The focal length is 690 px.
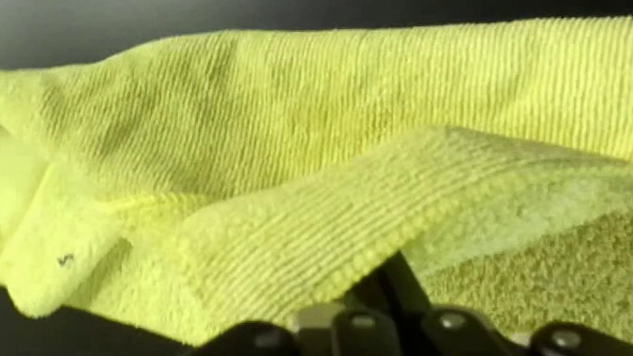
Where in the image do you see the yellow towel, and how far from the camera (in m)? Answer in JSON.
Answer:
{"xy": [297, 91], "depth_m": 0.225}

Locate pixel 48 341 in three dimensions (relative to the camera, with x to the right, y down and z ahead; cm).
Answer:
(-13.9, 8.5, 34.3)

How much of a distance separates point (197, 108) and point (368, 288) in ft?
0.367

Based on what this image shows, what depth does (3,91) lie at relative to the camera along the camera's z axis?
0.808 feet

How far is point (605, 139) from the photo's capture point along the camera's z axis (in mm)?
191

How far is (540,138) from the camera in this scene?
0.198 m

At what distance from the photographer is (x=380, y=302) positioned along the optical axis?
0.482ft

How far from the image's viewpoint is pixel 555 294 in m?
0.201

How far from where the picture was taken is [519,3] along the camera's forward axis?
0.206 m

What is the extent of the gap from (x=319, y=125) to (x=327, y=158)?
0.011 m

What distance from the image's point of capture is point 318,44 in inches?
8.71

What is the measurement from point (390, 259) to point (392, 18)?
0.317 feet

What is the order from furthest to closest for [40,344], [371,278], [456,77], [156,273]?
[40,344], [156,273], [456,77], [371,278]

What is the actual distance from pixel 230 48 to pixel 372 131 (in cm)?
5.7

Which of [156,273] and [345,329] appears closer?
[345,329]

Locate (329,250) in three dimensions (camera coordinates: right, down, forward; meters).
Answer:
(0.003, 0.016, 0.150)

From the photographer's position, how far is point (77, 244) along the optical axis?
27.2 cm

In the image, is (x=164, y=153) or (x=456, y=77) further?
(x=164, y=153)
